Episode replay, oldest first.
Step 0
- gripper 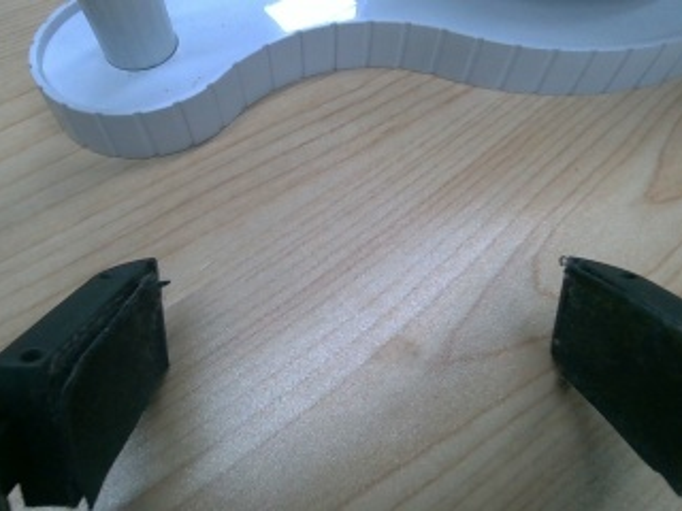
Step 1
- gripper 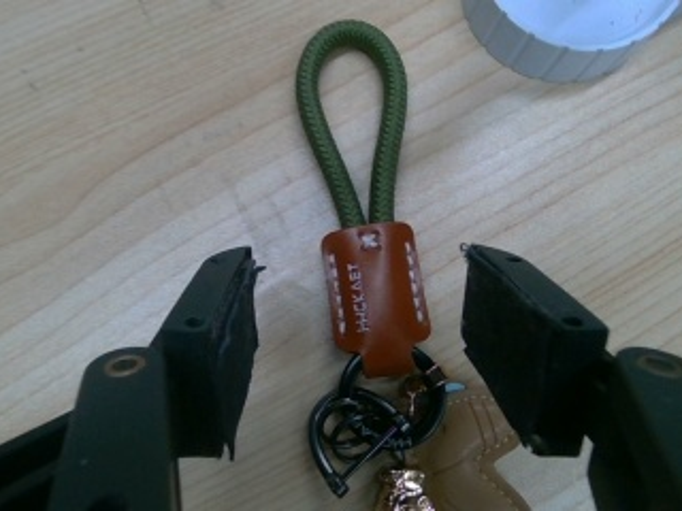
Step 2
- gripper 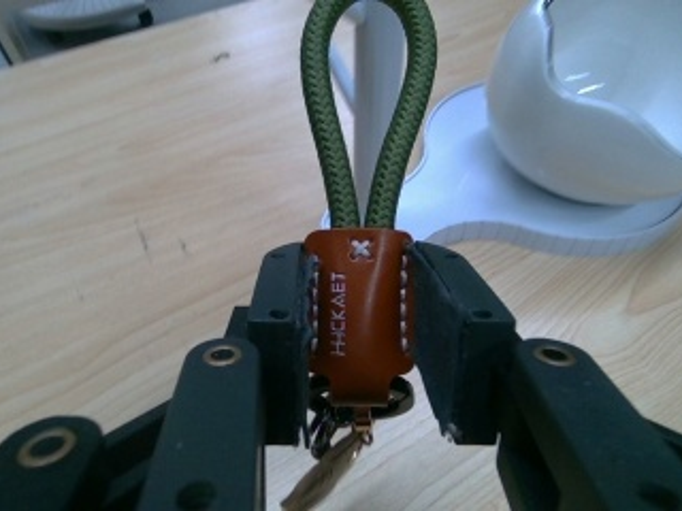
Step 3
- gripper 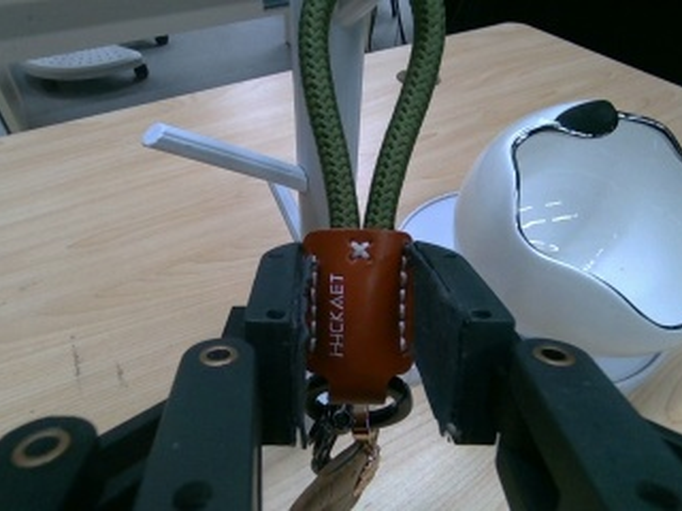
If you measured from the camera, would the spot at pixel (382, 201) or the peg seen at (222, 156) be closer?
the spot at pixel (382, 201)
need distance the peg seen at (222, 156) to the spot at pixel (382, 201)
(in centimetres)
5.3 centimetres
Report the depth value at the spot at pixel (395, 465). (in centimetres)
22.5 centimetres
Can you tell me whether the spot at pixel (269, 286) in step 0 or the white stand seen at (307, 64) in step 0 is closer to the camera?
the spot at pixel (269, 286) in step 0
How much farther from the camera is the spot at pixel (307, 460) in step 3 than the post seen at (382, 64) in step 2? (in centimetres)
4.1 centimetres
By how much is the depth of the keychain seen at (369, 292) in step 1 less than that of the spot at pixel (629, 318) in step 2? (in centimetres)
12.7 centimetres
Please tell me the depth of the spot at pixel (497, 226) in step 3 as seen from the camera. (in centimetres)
21.4 centimetres
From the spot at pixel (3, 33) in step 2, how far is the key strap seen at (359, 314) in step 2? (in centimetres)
146.6 centimetres
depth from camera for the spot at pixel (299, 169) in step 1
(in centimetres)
13.9 centimetres
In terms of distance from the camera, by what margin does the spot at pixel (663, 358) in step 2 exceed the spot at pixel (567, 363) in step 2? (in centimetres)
16.3 centimetres
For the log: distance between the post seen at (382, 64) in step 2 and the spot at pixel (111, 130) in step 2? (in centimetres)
25.6 centimetres
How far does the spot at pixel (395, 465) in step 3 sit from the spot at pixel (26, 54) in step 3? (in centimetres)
140.1 centimetres
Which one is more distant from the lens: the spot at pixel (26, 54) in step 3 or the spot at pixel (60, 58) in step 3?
the spot at pixel (60, 58) in step 3
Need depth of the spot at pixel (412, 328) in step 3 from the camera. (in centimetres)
10.0 centimetres
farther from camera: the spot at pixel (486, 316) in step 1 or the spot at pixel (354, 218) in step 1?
the spot at pixel (354, 218) in step 1
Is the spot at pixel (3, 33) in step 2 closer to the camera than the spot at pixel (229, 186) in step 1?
no
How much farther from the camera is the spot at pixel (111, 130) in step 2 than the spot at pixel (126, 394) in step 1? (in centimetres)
28.9 centimetres
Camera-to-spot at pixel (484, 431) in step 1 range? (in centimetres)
12.3 centimetres
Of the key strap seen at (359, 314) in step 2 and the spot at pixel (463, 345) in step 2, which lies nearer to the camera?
the spot at pixel (463, 345) in step 2
